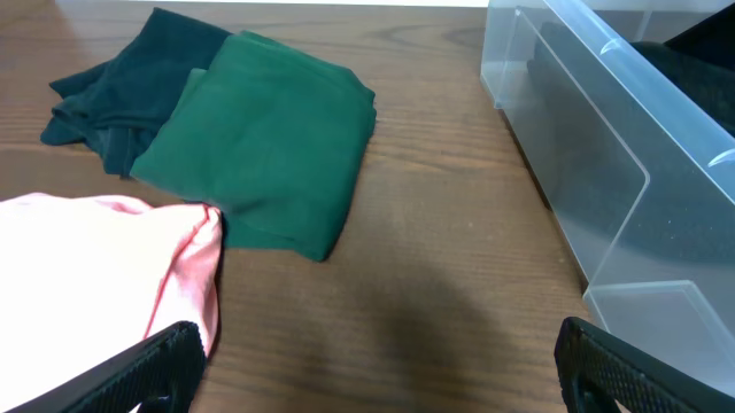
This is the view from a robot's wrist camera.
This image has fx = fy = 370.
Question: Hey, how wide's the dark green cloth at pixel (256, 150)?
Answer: 0.126 metres.

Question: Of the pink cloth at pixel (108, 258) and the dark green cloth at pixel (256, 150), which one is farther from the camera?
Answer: The dark green cloth.

